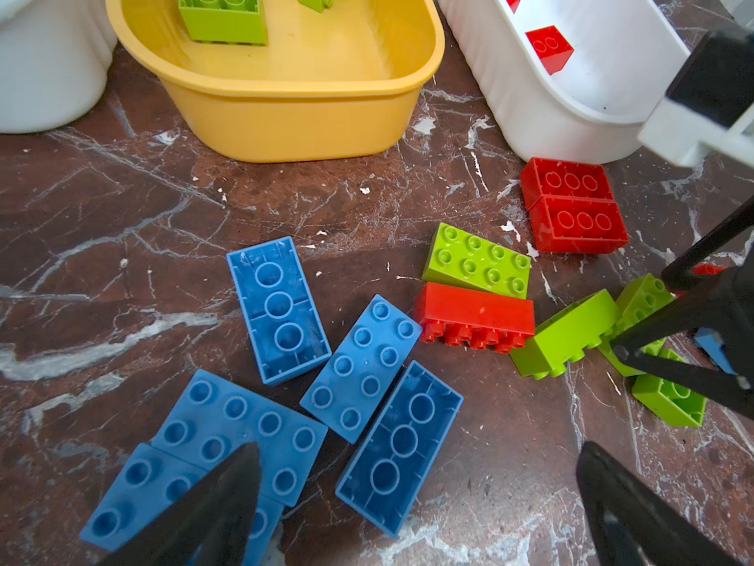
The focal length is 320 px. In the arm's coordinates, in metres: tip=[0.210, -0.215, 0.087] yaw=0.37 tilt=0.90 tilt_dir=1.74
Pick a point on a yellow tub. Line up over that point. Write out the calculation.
Yellow tub: at (317, 95)
Going straight down, the gripper lands at: (382, 452)
Offset right in the image ≈ -0.045 m
Offset up in the image ≈ 0.148 m
Image right, in the arm's axes = (cos(yaw), sin(yaw)) = (cos(0.37), sin(0.37)) = (0.932, 0.362)
Image up, in the arm's axes = (-sin(yaw), cos(yaw)) = (-0.362, 0.932)
Move = offset right * image right + offset up * image up = -0.045 * (0.932, 0.362) + 0.148 * (-0.362, 0.932) = (-0.096, 0.122) m
New position = tip + move = (0.210, -0.215) + (-0.096, 0.122) = (0.114, -0.093) m
Distance to move = sqrt((-0.096)^2 + 0.122^2) = 0.155 m
Lined up before the move (within 0.02 m)? 0.155 >= 0.02, so no
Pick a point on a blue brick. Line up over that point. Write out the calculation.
Blue brick: at (389, 466)
Going straight down, the gripper lands at: (382, 452)
Offset right in the image ≈ 0.003 m
Offset up in the image ≈ -0.006 m
Image right, in the arm's axes = (cos(yaw), sin(yaw)) = (cos(0.37), sin(0.37)) = (0.932, 0.362)
Image up, in the arm's axes = (-sin(yaw), cos(yaw)) = (-0.362, 0.932)
Move = offset right * image right + offset up * image up = 0.003 * (0.932, 0.362) + (-0.006) * (-0.362, 0.932) = (0.005, -0.005) m
New position = tip + move = (0.210, -0.215) + (0.005, -0.005) = (0.215, -0.220) m
Distance to move = sqrt(0.005^2 + (-0.005)^2) = 0.007 m
Lined up before the move (within 0.02 m)? 0.007 < 0.02, so yes
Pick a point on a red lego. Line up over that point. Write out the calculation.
Red lego: at (483, 319)
Going straight down, the gripper lands at: (382, 452)
Offset right in the image ≈ 0.050 m
Offset up in the image ≈ 0.060 m
Image right, in the arm's axes = (cos(yaw), sin(yaw)) = (cos(0.37), sin(0.37)) = (0.932, 0.362)
Image up, in the arm's axes = (-sin(yaw), cos(yaw)) = (-0.362, 0.932)
Move = offset right * image right + offset up * image up = 0.050 * (0.932, 0.362) + 0.060 * (-0.362, 0.932) = (0.025, 0.074) m
New position = tip + move = (0.210, -0.215) + (0.025, 0.074) = (0.235, -0.141) m
Distance to move = sqrt(0.025^2 + 0.074^2) = 0.078 m
Lined up before the move (within 0.02 m)? 0.078 >= 0.02, so no
